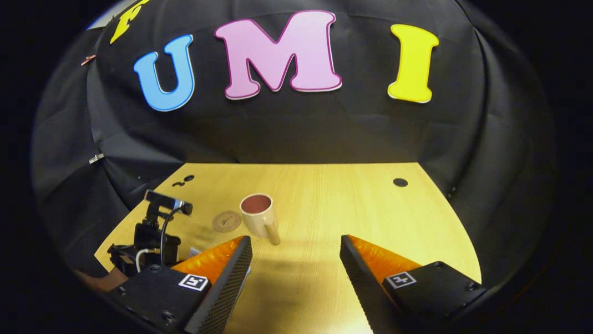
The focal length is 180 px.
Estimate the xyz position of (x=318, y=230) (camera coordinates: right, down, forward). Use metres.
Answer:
(0.052, 0.167, 0.388)

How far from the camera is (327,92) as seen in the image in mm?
463

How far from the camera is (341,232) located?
1.217 feet

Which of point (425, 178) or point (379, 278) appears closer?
point (379, 278)

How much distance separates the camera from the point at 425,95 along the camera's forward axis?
40.7cm

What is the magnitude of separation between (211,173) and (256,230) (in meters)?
0.45

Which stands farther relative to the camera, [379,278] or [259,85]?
[259,85]

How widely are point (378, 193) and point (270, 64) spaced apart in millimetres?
516

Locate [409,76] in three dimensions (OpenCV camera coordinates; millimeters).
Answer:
(337, -298, 382)

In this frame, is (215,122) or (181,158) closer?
(215,122)

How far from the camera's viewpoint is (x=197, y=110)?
538mm

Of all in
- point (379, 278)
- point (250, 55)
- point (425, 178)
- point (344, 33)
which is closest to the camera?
point (379, 278)

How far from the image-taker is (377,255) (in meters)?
0.10

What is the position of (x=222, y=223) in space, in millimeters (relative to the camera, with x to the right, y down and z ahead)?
(-205, 178, 442)

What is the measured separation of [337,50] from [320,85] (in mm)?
127

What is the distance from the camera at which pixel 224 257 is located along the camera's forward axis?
0.10 m

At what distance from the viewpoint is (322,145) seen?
596mm

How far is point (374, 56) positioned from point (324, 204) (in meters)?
0.49

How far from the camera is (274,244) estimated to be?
1.155 feet

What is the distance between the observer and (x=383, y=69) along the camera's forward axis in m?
0.39

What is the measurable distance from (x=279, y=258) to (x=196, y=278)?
0.30m

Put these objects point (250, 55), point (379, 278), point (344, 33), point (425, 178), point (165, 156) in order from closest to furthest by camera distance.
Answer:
point (379, 278) < point (344, 33) < point (250, 55) < point (425, 178) < point (165, 156)

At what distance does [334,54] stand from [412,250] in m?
0.57
